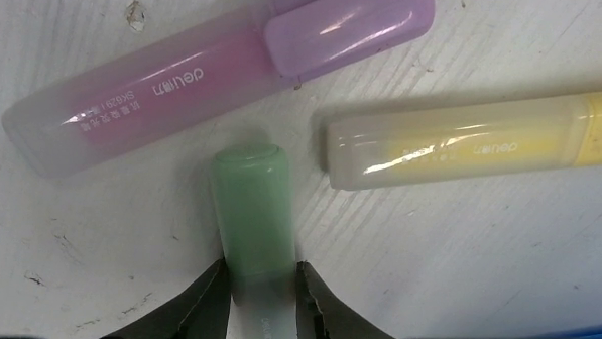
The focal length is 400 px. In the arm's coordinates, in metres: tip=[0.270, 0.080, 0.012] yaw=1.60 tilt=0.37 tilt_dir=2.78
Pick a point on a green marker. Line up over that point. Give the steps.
Green marker: pixel (251, 208)
Going straight down, the gripper lands at: (262, 262)
Offset right in the picture ≈ -0.004 m
Offset up in the picture ≈ 0.033 m
Picture right, in the arm's axes = (cos(yaw), sin(yaw)) = (cos(1.60), sin(1.60)) = (-0.029, 1.000)
Picture up, in the arm's axes = (-sin(yaw), cos(yaw)) = (-1.000, -0.029)
Move = offset right * picture right + offset up * picture up = -0.004 * (-0.029, 1.000) + 0.033 * (-1.000, -0.029) = (-0.033, -0.005) m
New position = tip + move = (0.270, 0.080) + (-0.033, -0.005) = (0.237, 0.075) m
Length of the move = sqrt((-0.033)^2 + (-0.005)^2) = 0.033 m
Lined up already (within 0.02 m)? 0.033 >= 0.02, so no
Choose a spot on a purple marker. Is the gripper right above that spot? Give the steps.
Purple marker: pixel (210, 67)
Going straight down, the gripper lands at: (262, 262)
Offset right in the picture ≈ -0.014 m
Offset up in the picture ≈ 0.072 m
Picture right, in the arm's axes = (cos(yaw), sin(yaw)) = (cos(1.60), sin(1.60)) = (-0.029, 1.000)
Picture up, in the arm's axes = (-sin(yaw), cos(yaw)) = (-1.000, -0.029)
Move = offset right * picture right + offset up * picture up = -0.014 * (-0.029, 1.000) + 0.072 * (-1.000, -0.029) = (-0.072, -0.016) m
New position = tip + move = (0.270, 0.080) + (-0.072, -0.016) = (0.198, 0.064) m
Length of the move = sqrt((-0.072)^2 + (-0.016)^2) = 0.074 m
Lined up (within 0.02 m)? 0.074 >= 0.02, so no
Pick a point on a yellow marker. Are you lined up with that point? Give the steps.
Yellow marker: pixel (461, 152)
Going straight down, the gripper lands at: (262, 262)
Offset right in the picture ≈ 0.059 m
Offset up in the picture ≈ 0.047 m
Picture right, in the arm's axes = (cos(yaw), sin(yaw)) = (cos(1.60), sin(1.60)) = (-0.029, 1.000)
Picture up, in the arm's axes = (-sin(yaw), cos(yaw)) = (-1.000, -0.029)
Move = offset right * picture right + offset up * picture up = 0.059 * (-0.029, 1.000) + 0.047 * (-1.000, -0.029) = (-0.049, 0.058) m
New position = tip + move = (0.270, 0.080) + (-0.049, 0.058) = (0.221, 0.138) m
Length of the move = sqrt((-0.049)^2 + 0.058^2) = 0.076 m
Lined up (within 0.02 m)? 0.076 >= 0.02, so no
